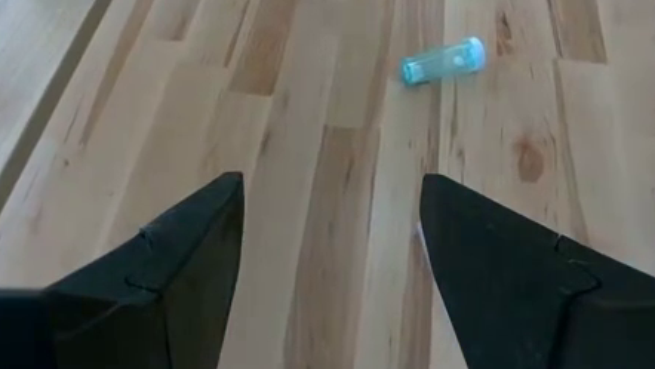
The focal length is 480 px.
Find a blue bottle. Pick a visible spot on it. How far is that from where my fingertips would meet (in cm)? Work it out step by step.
Where the fingertips would meet: pixel (342, 197), depth ~ 11.0 cm
Blue bottle: pixel (451, 60), depth ~ 38.1 cm
Forward = object depth - fingertip depth = 38.1 - 11.0 = 27.1 cm
Right of the fingertips ~ 11.2 cm
Down from the fingertips ~ -6.2 cm
Distance = sqrt(forward**2 + right**2 + down**2) = sqrt(27.1**2 + 11.2**2 + (-6.2)**2) = 30.0 cm
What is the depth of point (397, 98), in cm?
38.1
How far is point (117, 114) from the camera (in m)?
0.386
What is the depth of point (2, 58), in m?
0.232
